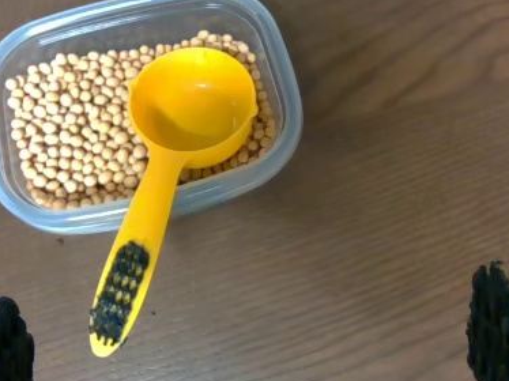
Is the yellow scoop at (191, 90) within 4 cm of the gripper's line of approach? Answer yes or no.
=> yes
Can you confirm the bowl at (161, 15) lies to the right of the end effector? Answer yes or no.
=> no
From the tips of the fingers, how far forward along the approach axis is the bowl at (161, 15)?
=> 18.9 cm
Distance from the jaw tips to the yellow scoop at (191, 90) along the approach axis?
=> 17.2 cm
